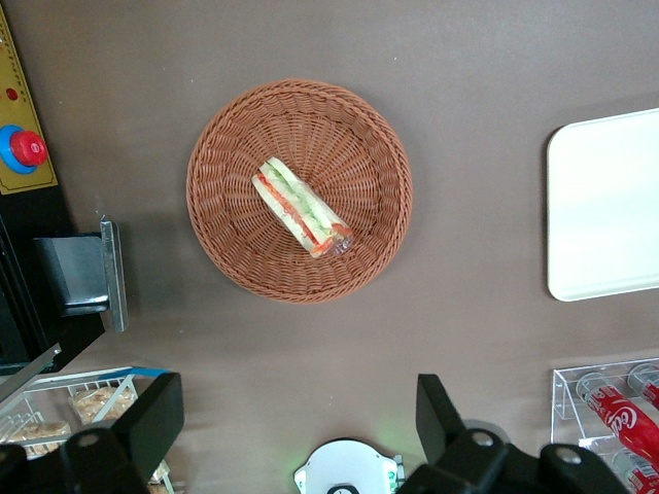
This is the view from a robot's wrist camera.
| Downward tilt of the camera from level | 72° |
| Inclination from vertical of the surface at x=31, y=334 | 17° |
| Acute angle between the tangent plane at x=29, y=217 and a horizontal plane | 85° |
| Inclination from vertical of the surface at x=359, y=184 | 87° |
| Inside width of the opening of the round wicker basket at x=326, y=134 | 27.4 centimetres |
